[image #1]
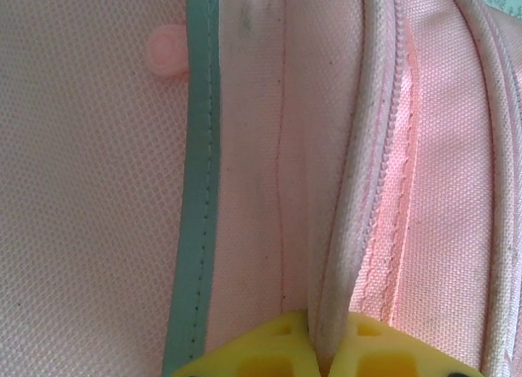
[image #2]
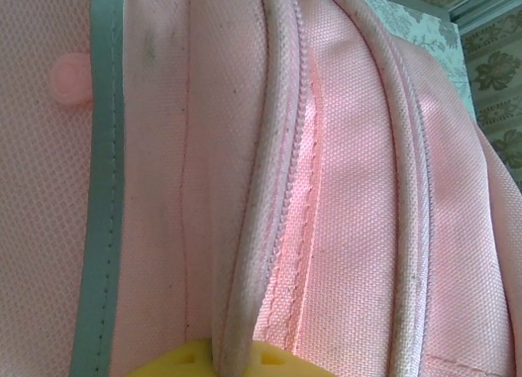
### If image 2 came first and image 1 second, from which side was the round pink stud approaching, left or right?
left

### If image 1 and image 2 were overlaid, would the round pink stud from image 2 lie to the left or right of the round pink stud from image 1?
left

